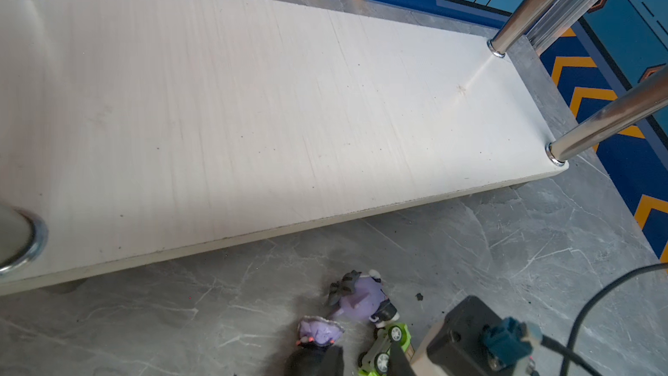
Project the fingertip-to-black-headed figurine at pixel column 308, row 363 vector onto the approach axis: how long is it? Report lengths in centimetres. 6.2 centimeters in the pointing direction.
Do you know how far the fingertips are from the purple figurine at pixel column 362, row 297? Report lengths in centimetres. That's about 12.2 centimeters.
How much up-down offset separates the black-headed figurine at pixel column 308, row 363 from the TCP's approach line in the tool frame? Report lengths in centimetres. I'd say 8.9 centimeters down.
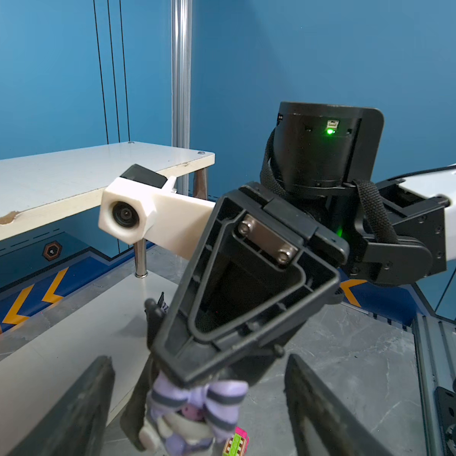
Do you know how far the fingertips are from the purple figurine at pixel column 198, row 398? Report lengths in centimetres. That's about 1.2 centimeters.
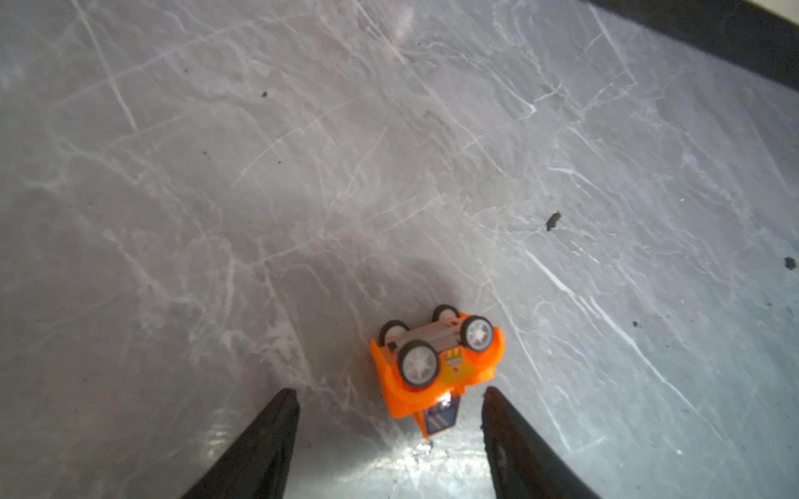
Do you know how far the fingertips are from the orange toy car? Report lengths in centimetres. That's about 2.2 centimeters.
